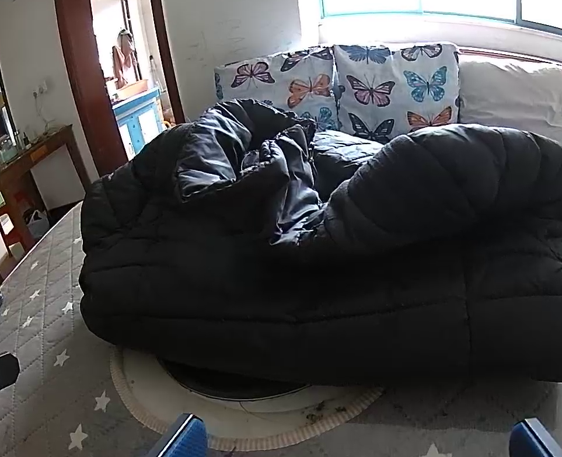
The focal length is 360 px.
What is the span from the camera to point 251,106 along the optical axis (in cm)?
33.7

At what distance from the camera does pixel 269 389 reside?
25.0 cm

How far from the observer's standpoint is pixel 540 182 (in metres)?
0.21

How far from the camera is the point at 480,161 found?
0.663 feet

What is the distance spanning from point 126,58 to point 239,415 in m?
3.66

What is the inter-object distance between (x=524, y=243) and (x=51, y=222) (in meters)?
3.09

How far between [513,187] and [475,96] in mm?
1498

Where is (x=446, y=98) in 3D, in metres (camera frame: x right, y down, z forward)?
(0.707, -0.625, 1.442)

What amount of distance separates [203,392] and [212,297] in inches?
3.09

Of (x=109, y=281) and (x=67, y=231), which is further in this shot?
(x=67, y=231)

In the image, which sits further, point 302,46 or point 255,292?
point 302,46

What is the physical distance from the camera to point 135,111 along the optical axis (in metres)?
2.79

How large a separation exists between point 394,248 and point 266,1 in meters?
1.86

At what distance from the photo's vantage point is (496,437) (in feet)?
0.56

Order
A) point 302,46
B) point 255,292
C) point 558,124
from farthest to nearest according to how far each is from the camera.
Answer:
point 302,46, point 558,124, point 255,292

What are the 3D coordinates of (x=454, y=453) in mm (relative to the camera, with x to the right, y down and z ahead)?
(106, 139, 172)

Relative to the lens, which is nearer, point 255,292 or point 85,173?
point 255,292

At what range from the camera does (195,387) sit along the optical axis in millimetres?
264

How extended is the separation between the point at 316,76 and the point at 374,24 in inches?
33.66

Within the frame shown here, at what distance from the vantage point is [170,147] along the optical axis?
34.6 centimetres

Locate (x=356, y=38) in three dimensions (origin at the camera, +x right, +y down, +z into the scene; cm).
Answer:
(41.1, -125.8, 207.7)

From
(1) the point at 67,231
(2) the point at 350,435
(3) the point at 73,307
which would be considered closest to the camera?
(2) the point at 350,435

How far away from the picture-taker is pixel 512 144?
0.670 feet
